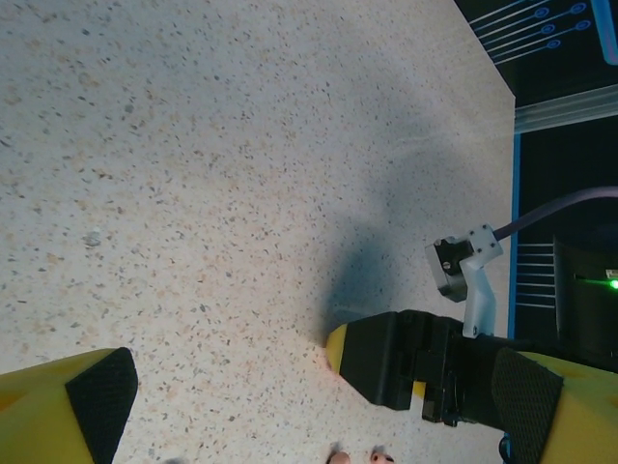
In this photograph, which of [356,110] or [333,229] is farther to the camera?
[356,110]

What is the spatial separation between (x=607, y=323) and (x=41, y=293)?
26.2 cm

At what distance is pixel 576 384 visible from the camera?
0.234 feet

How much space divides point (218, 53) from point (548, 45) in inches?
22.48

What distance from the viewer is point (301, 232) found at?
28.6 centimetres

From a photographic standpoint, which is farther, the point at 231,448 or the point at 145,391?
the point at 231,448

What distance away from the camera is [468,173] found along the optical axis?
52.8 cm

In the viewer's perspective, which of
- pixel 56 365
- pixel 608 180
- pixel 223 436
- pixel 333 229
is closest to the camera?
pixel 56 365

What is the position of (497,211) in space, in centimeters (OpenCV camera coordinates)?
(31.0, -3.3, 61.3)

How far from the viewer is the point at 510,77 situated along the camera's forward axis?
65.7 centimetres

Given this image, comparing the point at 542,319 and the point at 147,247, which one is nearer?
the point at 147,247

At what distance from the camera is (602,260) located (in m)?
0.173

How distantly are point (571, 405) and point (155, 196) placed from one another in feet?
0.650

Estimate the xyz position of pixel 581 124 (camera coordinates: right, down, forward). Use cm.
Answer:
(50.2, -19.7, 68.4)

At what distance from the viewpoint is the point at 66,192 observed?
6.91 inches

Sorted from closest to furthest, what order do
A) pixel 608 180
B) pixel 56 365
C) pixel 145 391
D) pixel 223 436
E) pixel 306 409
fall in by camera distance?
pixel 56 365 → pixel 145 391 → pixel 223 436 → pixel 306 409 → pixel 608 180

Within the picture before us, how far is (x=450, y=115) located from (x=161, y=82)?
0.395 meters

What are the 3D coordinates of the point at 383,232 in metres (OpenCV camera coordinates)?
(0.073, 0.001, 0.368)

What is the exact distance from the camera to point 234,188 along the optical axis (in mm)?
244

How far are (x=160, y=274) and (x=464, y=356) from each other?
191mm

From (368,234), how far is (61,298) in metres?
0.247

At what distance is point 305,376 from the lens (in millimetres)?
284

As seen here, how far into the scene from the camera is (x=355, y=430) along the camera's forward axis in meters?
0.325
